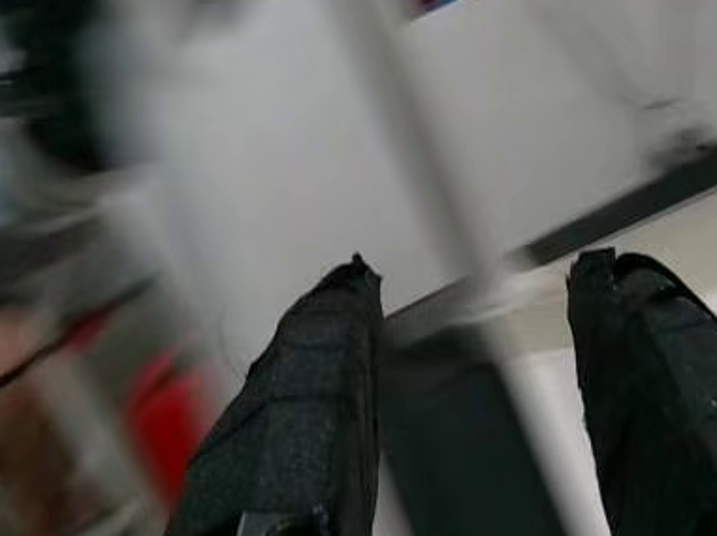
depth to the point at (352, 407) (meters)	0.07
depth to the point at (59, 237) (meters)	0.30
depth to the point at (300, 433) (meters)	0.07
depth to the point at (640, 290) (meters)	0.08
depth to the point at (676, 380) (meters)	0.07
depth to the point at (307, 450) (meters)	0.07
